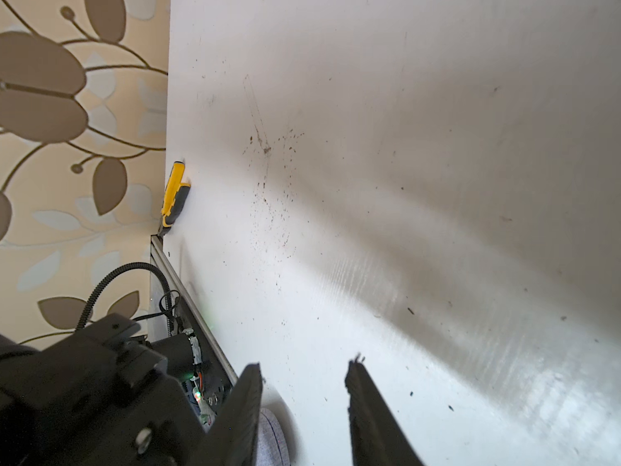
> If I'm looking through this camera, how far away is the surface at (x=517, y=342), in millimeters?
About 130 millimeters.
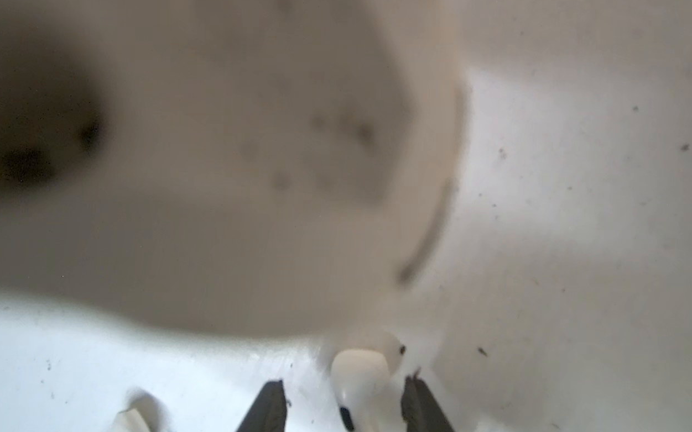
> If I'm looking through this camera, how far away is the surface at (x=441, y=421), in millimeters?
About 114 millimeters.
